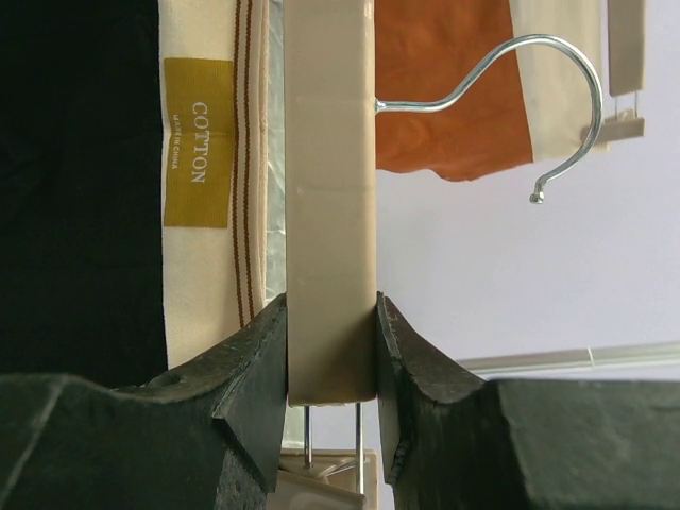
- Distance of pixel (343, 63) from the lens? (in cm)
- Maybe 12.4 cm.
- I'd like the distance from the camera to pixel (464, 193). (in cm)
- Close to 65.7 cm.
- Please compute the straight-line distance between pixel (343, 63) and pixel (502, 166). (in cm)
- That's roughly 40.9 cm.
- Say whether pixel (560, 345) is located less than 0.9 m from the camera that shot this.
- Yes.
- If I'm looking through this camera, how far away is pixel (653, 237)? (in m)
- Approximately 0.560 m.
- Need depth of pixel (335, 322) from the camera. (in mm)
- That's 125 mm.
